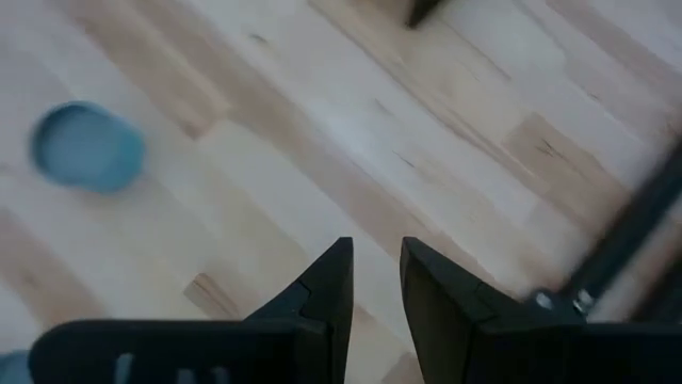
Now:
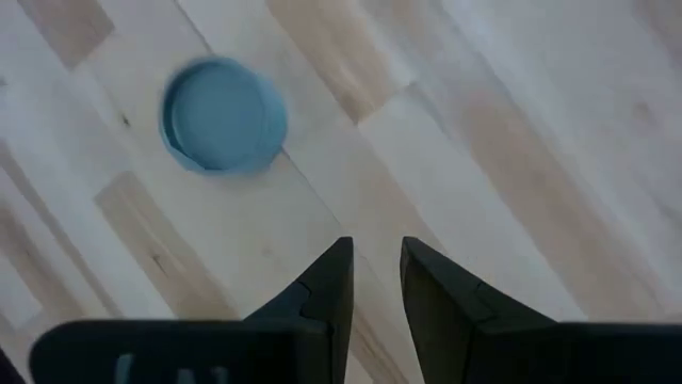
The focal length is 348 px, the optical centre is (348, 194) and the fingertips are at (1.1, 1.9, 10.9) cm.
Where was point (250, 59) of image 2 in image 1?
[109, 103]
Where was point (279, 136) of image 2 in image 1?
[136, 156]
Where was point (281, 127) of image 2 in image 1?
[138, 150]
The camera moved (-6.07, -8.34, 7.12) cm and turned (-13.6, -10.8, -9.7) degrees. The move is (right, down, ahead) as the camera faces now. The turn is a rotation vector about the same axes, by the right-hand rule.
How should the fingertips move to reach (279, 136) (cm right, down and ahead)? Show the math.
In image 1: (136, 156)
Lens distortion: small
With the camera's turn undone = (136, 156) rotated by (13.6, 10.8, 9.7) degrees = (223, 46)
Disparity in y = 46 - 136 = -90 px
Pixels from centre = 46 - 194 = -148 px
Depth = (focal length · move down - pixels from centre · move ahead) / disparity = (348 · (-8.34) - (-148) · 7.12) / (-90) = (-2902.32 - (-1053.76)) / (-90) = -1848.56 / (-90) = 20.5 cm
Right of the camera = (x - centre x) · depth / focal length = (279 - 348) · 20.5 / 348 = -4.1 cm
Down from the camera = (y - centre y) · depth / focal length = (136 - 194) · 20.5 / 348 = -3.4 cm
Offset = (right, down, depth) - fingertips = (-4.1, -3.4, 20.5) - (1.1, 1.9, 10.9) = (-5.2, -5.3, 9.6) cm
Between the fingers? no
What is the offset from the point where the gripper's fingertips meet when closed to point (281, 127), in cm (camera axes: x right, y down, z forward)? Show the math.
In image 1: (138, 150)
Lens distortion: small
With the camera's turn undone = (138, 150) rotated by (13.6, 10.8, 9.7) degrees = (225, 40)
Disparity in y = 40 - 127 = -87 px
Pixels from centre = 40 - 194 = -154 px
Depth = (focal length · move down - pixels from centre · move ahead) / disparity = (348 · (-8.34) - (-154) · 7.12) / (-87) = (-2902.32 - (-1096.48)) / (-87) = -1805.84 / (-87) = 20.8 cm
Right of the camera = (x - centre x) · depth / focal length = (281 - 348) · 20.8 / 348 = -4.0 cm
Down from the camera = (y - centre y) · depth / focal length = (127 - 194) · 20.8 / 348 = -4.0 cm
Offset = (right, down, depth) - fingertips = (-4.0, -4.0, 20.8) - (1.1, 1.9, 10.9) = (-5.1, -5.9, 9.9) cm
Between the fingers? no
